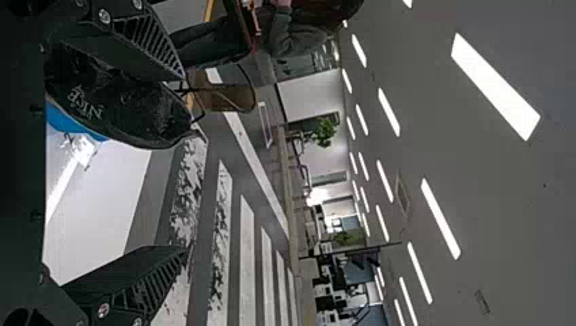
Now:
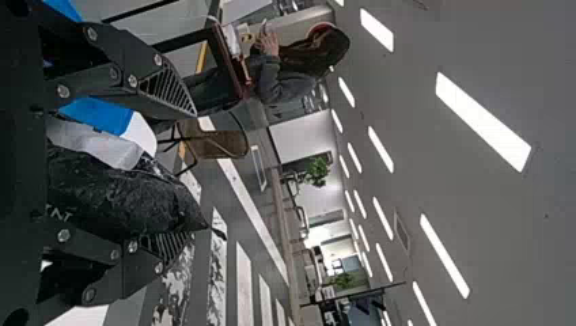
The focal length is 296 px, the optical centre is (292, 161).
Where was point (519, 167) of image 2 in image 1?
[526, 136]
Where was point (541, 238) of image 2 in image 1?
[536, 206]
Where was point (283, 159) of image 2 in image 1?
[289, 118]
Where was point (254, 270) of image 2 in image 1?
[257, 223]
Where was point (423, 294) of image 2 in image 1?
[416, 254]
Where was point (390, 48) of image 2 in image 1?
[409, 4]
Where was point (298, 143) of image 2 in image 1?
[306, 102]
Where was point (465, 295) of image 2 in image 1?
[456, 256]
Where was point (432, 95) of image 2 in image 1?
[447, 58]
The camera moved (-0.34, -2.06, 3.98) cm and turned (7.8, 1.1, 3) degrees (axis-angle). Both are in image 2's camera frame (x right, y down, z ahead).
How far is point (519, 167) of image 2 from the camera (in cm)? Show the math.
Match in image 1: (526, 136)
Lens distortion: small
With the camera's turn undone = (526, 136) rotated by (-7.8, -1.1, -3) degrees = (515, 165)
Parallax in x = 515 - 519 = -4 px, too small to triangulate
Depth ≈ 223.3 cm
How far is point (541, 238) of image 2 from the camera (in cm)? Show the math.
Match in image 1: (536, 206)
Lens distortion: small
With the camera's turn undone = (536, 206) rotated by (-7.8, -1.1, -3) degrees = (536, 234)
Parallax in x = 536 - 541 = -5 px, too small to triangulate
Depth ≈ 223.3 cm
